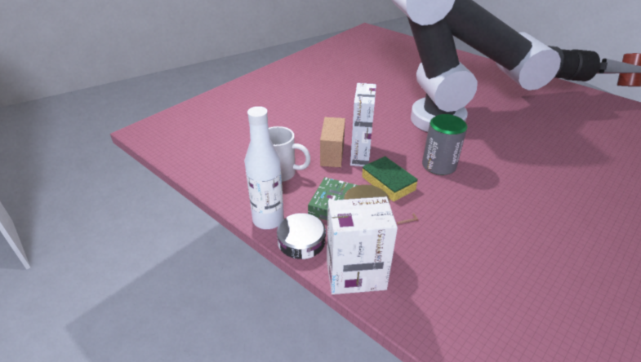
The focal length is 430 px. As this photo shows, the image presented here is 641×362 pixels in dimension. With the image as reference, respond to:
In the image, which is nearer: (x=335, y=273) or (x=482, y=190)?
(x=335, y=273)

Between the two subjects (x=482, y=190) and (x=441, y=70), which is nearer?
(x=482, y=190)

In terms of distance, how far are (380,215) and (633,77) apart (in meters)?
0.903

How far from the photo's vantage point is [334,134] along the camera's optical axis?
913 millimetres

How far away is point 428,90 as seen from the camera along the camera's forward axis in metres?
1.005

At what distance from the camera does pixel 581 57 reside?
1.049 m

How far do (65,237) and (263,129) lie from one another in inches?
57.71

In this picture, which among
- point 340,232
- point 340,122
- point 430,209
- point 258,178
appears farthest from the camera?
point 340,122

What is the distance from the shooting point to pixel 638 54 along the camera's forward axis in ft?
3.562

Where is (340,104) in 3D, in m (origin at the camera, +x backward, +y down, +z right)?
(-1.151, -0.204, 0.054)

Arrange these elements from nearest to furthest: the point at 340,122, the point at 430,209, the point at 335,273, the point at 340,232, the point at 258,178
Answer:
the point at 340,232, the point at 335,273, the point at 258,178, the point at 430,209, the point at 340,122

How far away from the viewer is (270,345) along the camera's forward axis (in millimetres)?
1383

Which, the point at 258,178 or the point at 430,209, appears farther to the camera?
the point at 430,209

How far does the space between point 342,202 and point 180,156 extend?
0.488m

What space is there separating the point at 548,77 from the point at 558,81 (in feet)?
0.889

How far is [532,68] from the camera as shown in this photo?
1012 mm

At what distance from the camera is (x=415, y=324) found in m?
0.642

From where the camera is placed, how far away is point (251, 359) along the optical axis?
1.343 metres

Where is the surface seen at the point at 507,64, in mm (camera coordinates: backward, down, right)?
(-1018, -272, 437)

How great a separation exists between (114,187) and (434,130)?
164.5 centimetres

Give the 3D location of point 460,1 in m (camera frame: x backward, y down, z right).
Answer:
(-0.878, -0.363, 0.282)

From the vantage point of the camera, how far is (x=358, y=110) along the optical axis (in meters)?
0.855

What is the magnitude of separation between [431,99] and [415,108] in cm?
5.2
